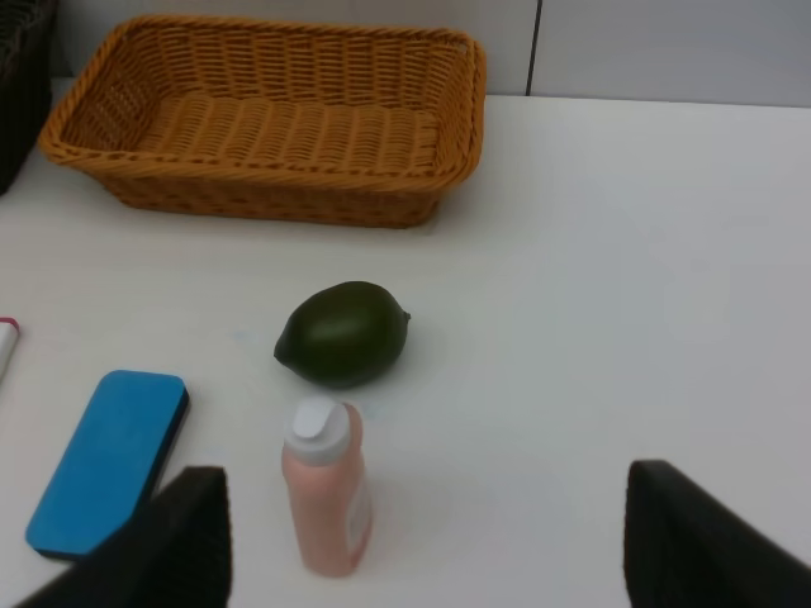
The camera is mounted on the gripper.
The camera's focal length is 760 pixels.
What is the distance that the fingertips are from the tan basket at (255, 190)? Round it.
41 cm in a straight line.
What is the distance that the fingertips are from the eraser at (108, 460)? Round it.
32 cm in a straight line.
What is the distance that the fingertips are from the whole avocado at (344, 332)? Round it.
30 cm in a straight line.
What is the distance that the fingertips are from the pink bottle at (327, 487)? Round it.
20 cm in a straight line.
